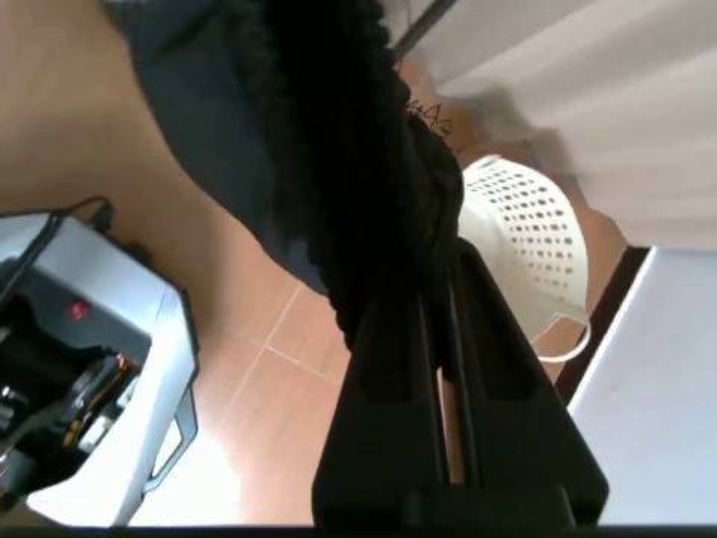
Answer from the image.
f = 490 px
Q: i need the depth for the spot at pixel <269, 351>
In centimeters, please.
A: Approximately 120.6 centimeters
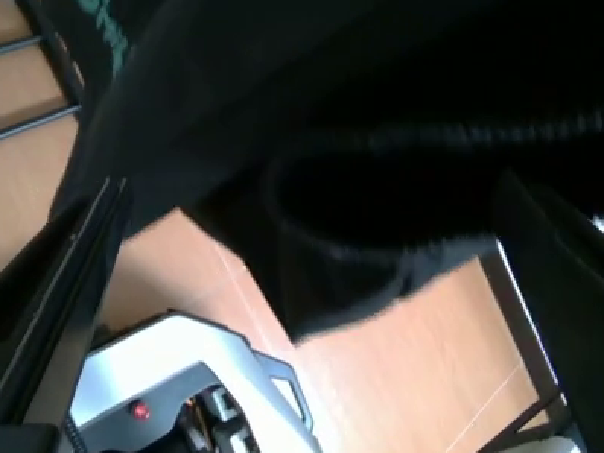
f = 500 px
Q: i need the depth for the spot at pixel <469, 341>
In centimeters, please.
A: Approximately 164.8 centimeters
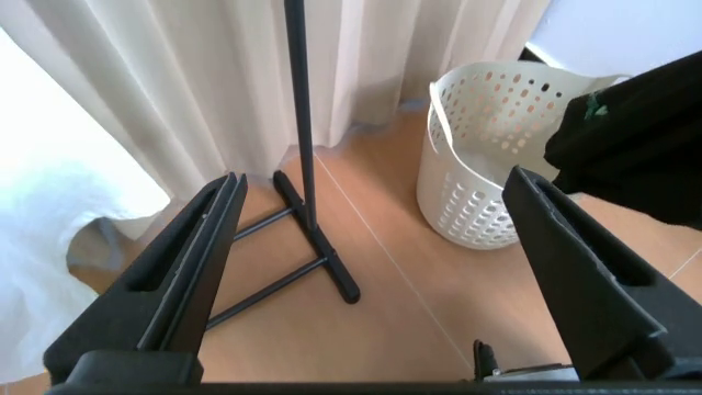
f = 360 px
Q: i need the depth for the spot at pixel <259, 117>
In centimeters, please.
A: Approximately 78.9 centimeters
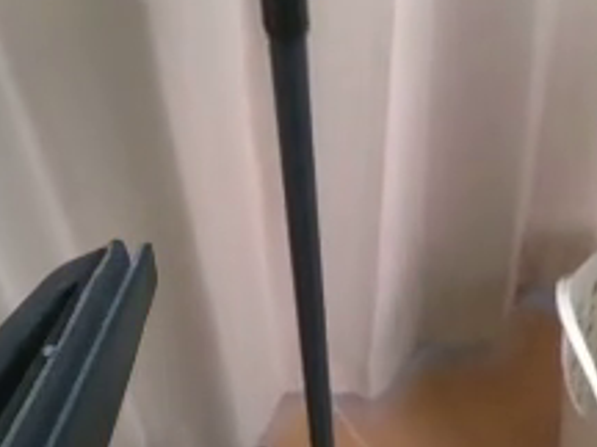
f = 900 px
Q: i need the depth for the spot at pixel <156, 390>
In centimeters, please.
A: Approximately 106.5 centimeters
